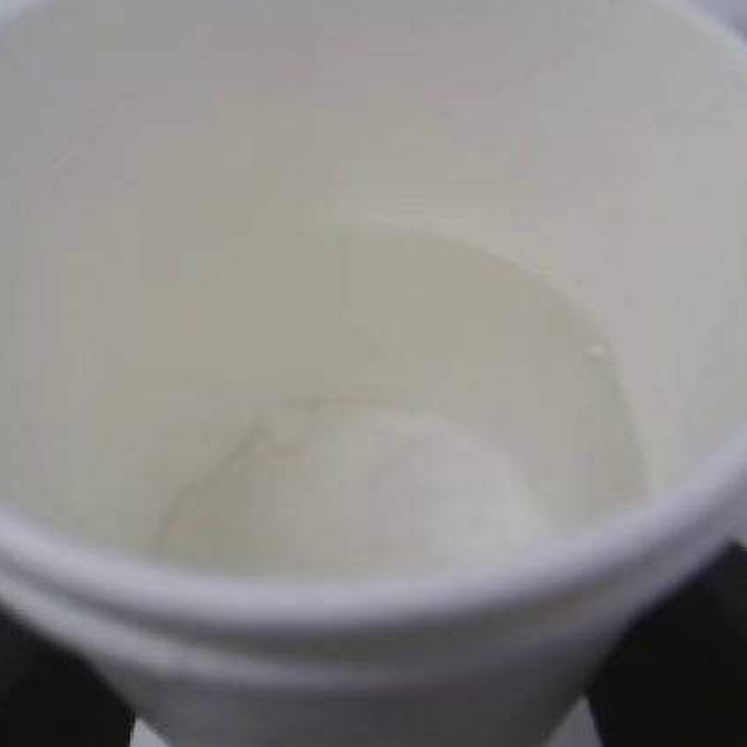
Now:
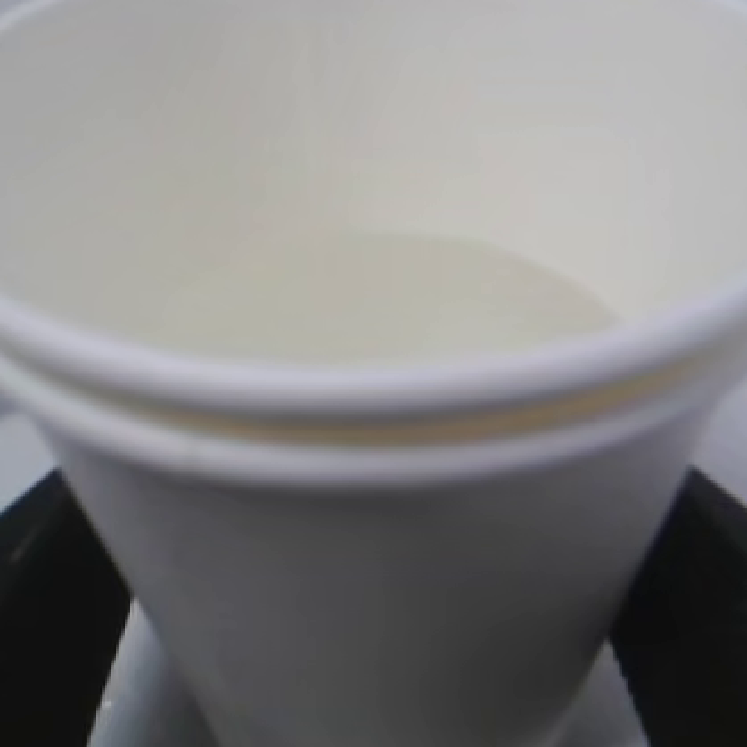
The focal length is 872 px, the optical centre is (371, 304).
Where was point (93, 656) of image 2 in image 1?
on the gripper
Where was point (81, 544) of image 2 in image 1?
on the gripper
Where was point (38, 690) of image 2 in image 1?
on the gripper
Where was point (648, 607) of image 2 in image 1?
on the gripper
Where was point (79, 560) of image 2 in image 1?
on the gripper
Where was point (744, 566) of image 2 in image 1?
on the gripper
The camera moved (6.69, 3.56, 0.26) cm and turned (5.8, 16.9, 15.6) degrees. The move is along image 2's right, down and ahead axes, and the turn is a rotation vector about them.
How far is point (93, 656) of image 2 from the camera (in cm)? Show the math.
In image 1: it moves with the camera, so can't triangulate
Depth by eye ≈ 10.2 cm
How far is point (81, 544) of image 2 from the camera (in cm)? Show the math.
In image 1: it moves with the camera, so can't triangulate
Depth by eye ≈ 9.8 cm
